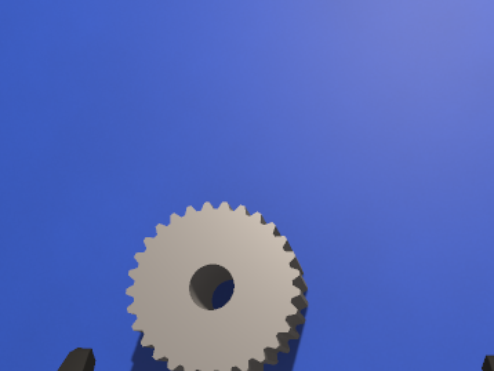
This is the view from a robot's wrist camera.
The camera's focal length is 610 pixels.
Advance the TCP 4.9 cm along its approach direction: would it remain short of the gear?
Answer: no
how far sideways is the gear from the tool tip
Answer in cm. Round it. Just the number. Count right as positive.
Answer: -2
How far in the gripper's pointing direction does the spot at pixel (420, 119) lie beyond the fingertips, in cm? Round it. Just the number.
Answer: 7
